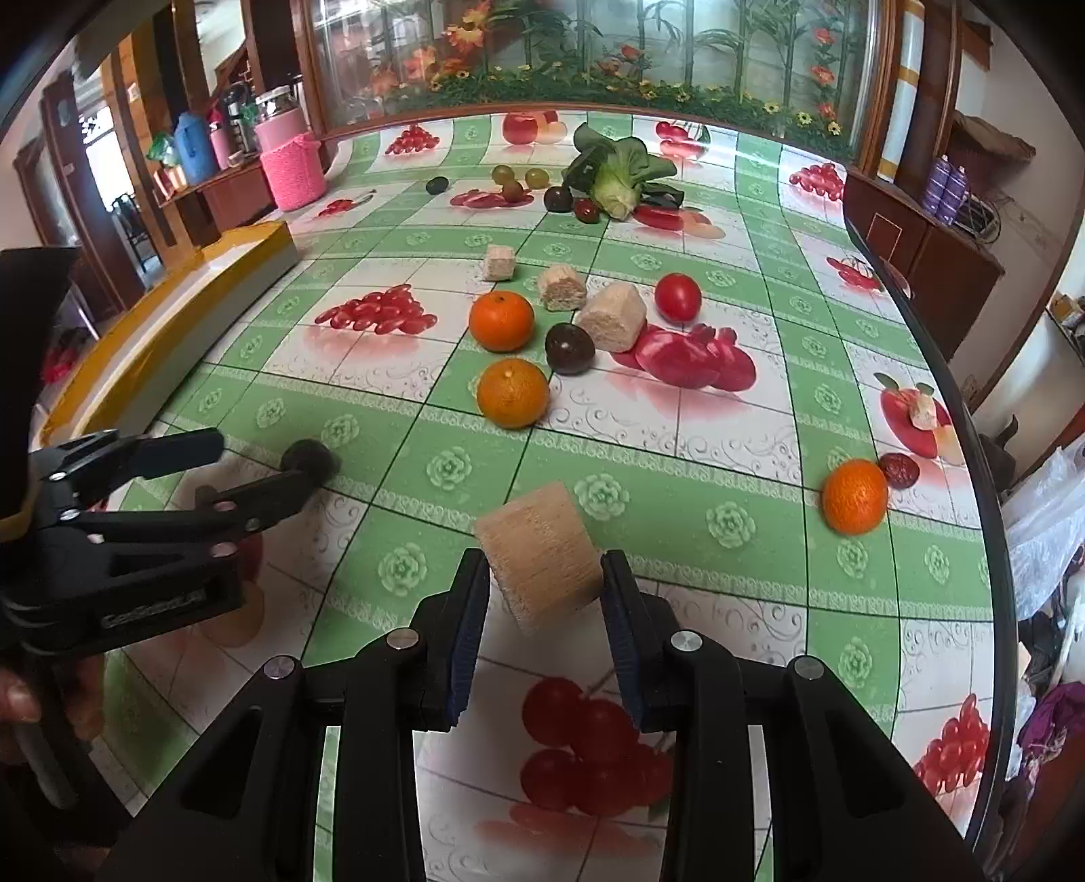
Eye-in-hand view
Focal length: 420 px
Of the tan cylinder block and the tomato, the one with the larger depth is the tomato.
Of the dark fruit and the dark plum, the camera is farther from the dark plum.
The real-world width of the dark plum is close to 0.025 m.
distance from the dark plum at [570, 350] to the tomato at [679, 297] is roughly 0.079 m
